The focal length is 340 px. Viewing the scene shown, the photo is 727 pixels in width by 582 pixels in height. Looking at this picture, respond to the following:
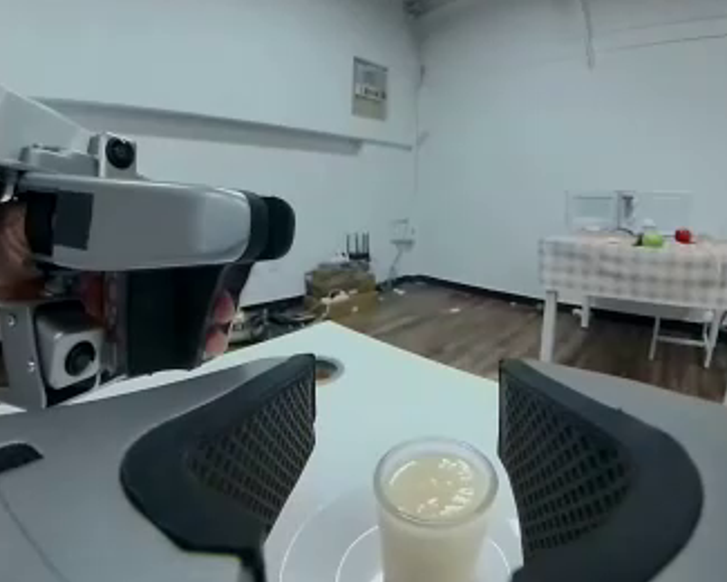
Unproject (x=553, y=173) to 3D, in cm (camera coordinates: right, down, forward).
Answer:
(155.4, -89.5, 236.5)

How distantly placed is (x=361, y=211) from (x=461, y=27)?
213.8cm

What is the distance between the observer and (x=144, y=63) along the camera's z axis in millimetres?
1595

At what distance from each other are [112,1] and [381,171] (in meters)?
2.587

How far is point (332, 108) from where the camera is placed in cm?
256.2

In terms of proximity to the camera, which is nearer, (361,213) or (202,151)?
(202,151)

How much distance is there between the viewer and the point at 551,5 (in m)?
1.875

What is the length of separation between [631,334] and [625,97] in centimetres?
175.7

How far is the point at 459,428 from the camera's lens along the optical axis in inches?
17.72

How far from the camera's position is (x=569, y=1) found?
69.06 inches

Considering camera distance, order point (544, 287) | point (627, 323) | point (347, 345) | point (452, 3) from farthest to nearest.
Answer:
point (452, 3)
point (627, 323)
point (544, 287)
point (347, 345)

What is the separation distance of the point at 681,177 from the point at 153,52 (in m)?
3.646

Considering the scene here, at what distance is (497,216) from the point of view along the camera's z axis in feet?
9.409

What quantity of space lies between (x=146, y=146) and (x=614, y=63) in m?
3.382

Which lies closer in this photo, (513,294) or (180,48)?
(180,48)

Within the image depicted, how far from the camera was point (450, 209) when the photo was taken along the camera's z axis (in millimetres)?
3246

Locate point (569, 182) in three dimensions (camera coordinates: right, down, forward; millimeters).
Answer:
(1645, -795, 2294)

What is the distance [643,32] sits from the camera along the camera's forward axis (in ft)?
4.827

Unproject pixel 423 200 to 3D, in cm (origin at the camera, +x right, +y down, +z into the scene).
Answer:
(64.1, -95.0, 347.0)

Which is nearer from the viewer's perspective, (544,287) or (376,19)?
(544,287)

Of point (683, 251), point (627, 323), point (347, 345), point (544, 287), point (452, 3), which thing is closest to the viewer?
point (347, 345)

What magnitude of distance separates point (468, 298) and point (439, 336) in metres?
0.852

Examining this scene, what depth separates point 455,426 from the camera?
17.95 inches
